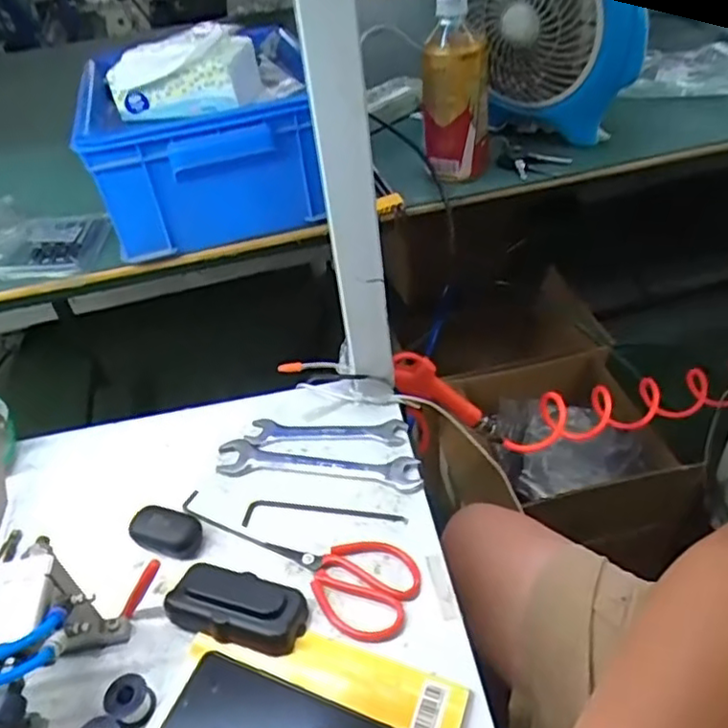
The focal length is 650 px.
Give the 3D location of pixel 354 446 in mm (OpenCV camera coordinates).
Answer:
(-9, 80, 627)

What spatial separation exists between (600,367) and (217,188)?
31.95 inches

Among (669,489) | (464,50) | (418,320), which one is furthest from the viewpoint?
(418,320)

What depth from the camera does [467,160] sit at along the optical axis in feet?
2.38

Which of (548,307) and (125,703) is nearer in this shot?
(125,703)

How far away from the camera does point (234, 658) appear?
18.64 inches

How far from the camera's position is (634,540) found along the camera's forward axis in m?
1.07

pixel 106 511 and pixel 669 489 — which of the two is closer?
pixel 106 511

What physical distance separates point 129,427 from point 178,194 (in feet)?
0.80

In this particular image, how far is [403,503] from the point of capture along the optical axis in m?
0.57

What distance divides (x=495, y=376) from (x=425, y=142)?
50.9cm

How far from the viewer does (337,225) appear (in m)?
0.54

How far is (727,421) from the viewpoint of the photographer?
1001mm

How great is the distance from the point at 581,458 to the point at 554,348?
300 millimetres

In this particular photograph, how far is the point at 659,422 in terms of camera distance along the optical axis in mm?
1019

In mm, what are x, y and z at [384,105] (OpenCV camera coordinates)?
(29, -364, 911)

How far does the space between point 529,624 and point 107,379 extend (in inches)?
56.11

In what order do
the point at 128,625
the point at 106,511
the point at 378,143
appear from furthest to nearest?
the point at 378,143, the point at 106,511, the point at 128,625

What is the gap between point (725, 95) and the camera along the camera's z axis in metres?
0.82

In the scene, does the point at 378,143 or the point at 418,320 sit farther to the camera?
the point at 418,320

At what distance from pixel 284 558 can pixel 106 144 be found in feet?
1.30

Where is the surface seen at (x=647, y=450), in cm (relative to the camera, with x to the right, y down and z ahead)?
(46.2, 14.2, 105.6)

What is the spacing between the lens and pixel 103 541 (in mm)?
575
